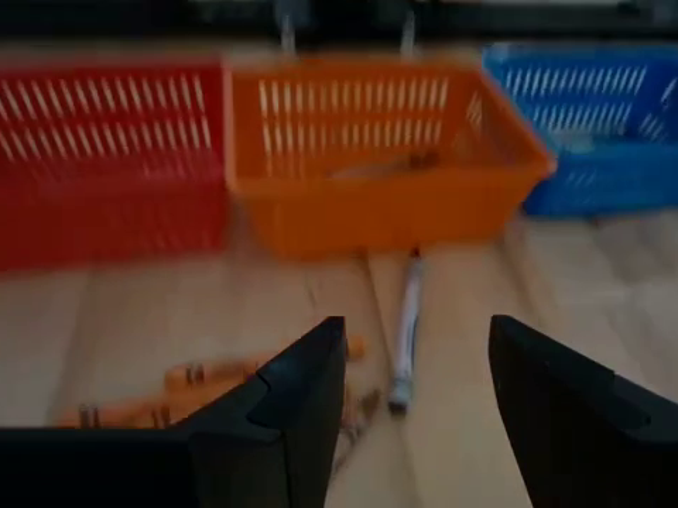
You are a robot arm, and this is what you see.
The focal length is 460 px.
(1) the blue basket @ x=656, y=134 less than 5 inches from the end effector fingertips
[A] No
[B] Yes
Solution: [A]
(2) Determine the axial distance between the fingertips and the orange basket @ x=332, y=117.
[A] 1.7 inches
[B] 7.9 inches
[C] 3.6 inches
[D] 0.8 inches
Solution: [B]
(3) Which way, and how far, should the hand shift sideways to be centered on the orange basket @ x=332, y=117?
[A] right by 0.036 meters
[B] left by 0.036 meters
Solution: [B]
